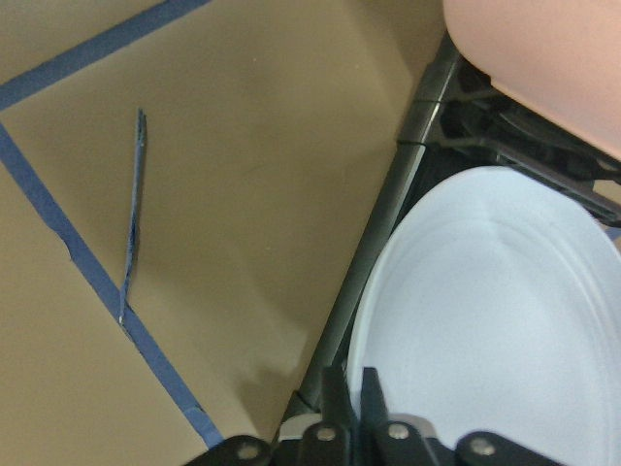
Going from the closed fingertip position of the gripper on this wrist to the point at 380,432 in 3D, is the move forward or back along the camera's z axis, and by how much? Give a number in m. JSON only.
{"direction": "back", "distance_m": 0.047}

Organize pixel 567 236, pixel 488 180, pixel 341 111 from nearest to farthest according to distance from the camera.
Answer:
pixel 488 180 → pixel 567 236 → pixel 341 111

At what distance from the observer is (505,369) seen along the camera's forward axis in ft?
0.67

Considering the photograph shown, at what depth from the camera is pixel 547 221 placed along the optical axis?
0.679 feet

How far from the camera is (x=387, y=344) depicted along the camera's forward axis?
0.18 m

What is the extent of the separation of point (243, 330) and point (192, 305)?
29mm

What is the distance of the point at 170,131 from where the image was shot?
0.22 meters

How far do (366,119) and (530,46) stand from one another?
8.6cm

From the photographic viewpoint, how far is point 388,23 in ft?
0.80

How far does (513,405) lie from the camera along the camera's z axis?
0.673 ft

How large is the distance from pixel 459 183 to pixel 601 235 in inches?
3.39

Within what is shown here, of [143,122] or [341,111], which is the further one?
[341,111]

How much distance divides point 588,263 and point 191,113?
207mm

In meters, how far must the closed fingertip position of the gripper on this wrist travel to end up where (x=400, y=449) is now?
0.06

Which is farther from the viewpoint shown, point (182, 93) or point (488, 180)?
point (182, 93)

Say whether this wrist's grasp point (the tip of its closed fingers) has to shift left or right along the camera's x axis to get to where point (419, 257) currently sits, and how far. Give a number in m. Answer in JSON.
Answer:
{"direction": "right", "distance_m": 0.031}

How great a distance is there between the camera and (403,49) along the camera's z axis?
24.6cm

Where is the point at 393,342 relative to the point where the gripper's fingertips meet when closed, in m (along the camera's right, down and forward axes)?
(0.019, -0.015, 0.017)

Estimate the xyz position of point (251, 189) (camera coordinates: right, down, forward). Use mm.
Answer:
(-32, -22, 231)

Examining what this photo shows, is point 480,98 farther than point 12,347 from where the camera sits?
Yes

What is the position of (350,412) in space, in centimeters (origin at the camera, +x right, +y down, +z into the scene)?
(1.0, 5.1, 12.8)

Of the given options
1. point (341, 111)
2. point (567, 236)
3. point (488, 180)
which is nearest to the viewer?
point (488, 180)

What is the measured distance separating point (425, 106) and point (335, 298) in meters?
0.12

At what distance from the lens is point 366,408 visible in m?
0.13

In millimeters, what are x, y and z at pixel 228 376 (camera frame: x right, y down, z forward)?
(-45, 75, 235)

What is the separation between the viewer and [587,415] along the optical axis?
219 millimetres

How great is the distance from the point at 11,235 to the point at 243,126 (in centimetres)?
11.7
